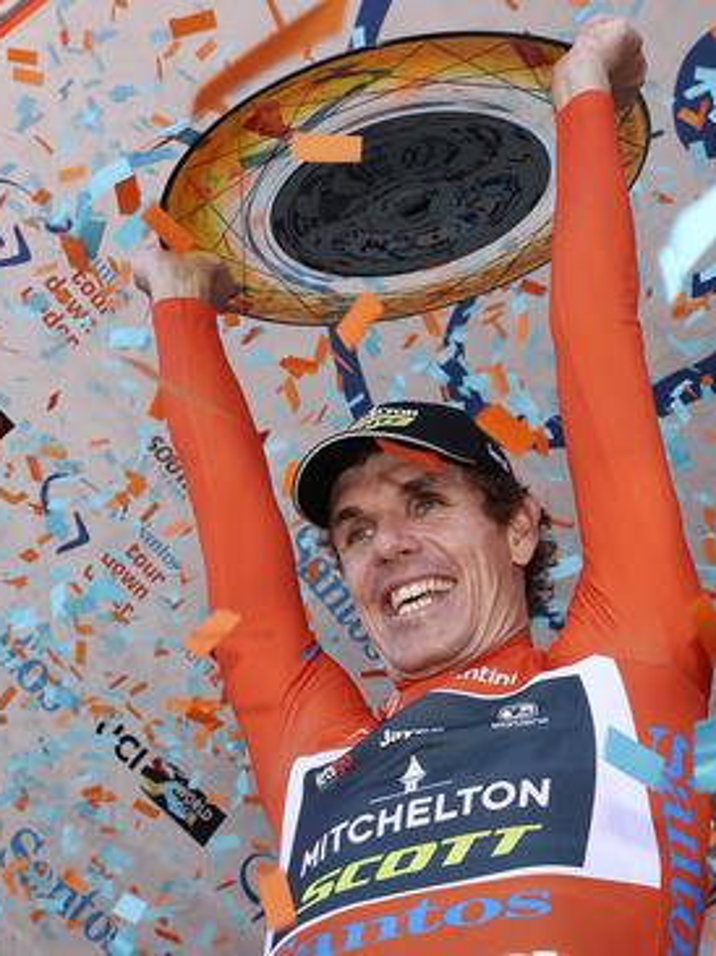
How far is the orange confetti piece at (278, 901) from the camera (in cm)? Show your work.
Opposite edges: (267, 863), (283, 932)
Actual span ≈ 10.0 cm
Span in pixels = √((283 - 267)² + (932 - 863)²) = 71 px
Focal length ≈ 1890 px
Depth = focal length · actual span / span in pixels = 1890 · 10.0 / 71 = 266.2 cm
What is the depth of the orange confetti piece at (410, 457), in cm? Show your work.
Opposite edges: (375, 443), (445, 464)
Actual span ≈ 11.6 cm
Span in pixels = √((445 - 375)² + (464 - 443)²) = 73 px
Depth = focal length · actual span / span in pixels = 1890 · 11.6 / 73 = 300.3 cm
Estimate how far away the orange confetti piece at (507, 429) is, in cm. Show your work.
Opposite edges: (481, 409), (540, 452)
Actual span ≈ 13.0 cm
Span in pixels = √((540 - 481)² + (452 - 409)²) = 73 px
Depth = focal length · actual span / span in pixels = 1890 · 13.0 / 73 = 336.6 cm
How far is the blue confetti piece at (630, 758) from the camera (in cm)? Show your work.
Opposite edges: (604, 742), (665, 777)
Actual span ≈ 9.5 cm
Span in pixels = √((665 - 604)² + (777 - 742)²) = 70 px
Depth = focal length · actual span / span in pixels = 1890 · 9.5 / 70 = 256.5 cm
